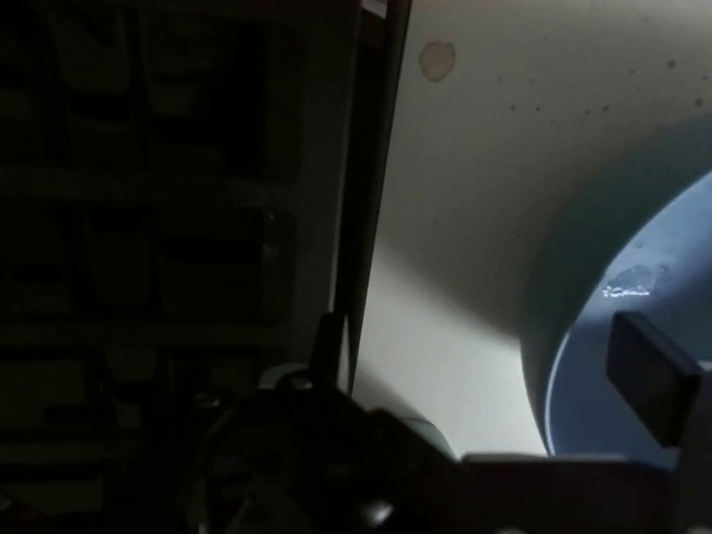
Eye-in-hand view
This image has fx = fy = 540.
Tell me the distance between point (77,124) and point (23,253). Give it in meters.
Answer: 0.06 m
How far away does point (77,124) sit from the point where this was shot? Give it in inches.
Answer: 7 in
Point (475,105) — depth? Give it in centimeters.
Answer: 21 cm
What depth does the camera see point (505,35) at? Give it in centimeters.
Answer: 19 cm
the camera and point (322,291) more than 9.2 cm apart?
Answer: yes
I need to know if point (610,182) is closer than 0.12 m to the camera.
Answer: no
